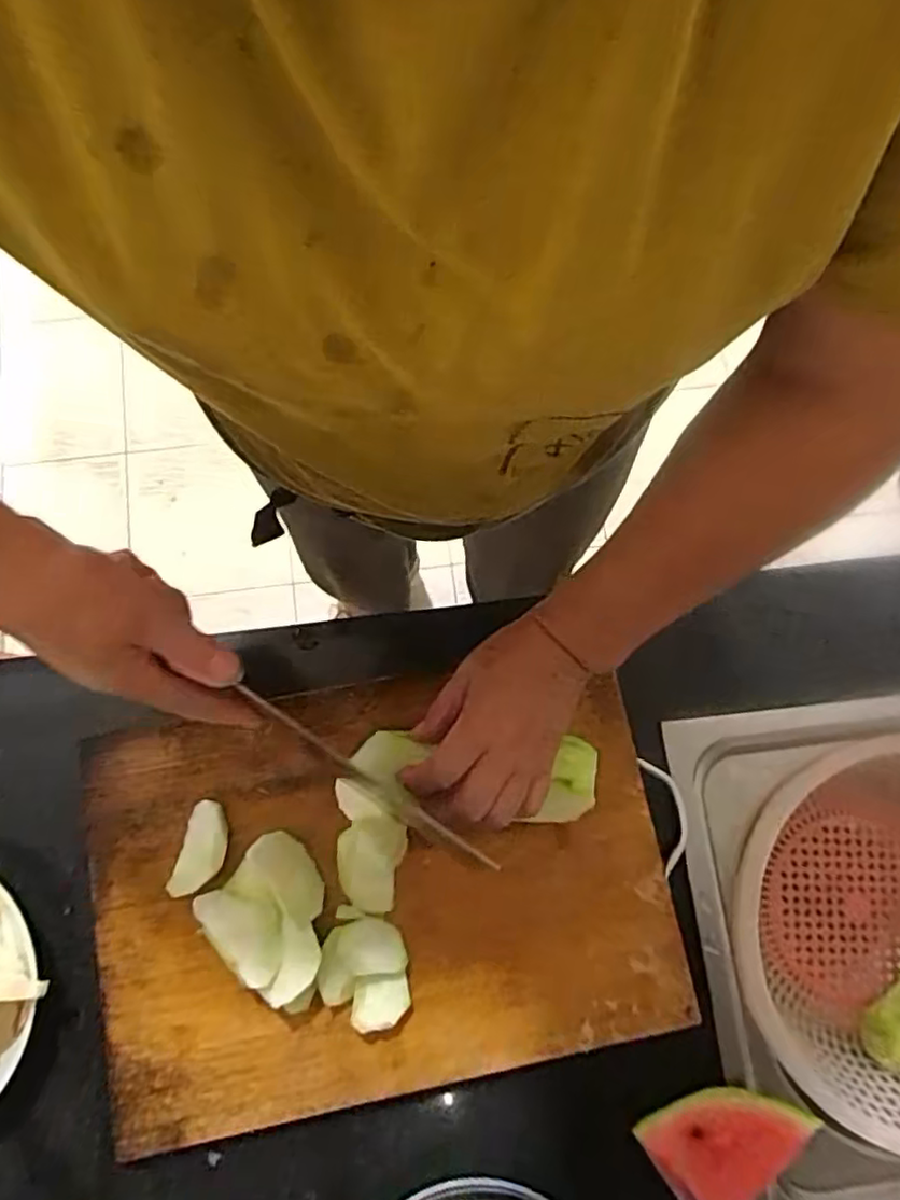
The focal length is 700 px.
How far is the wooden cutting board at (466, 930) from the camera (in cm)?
47.0
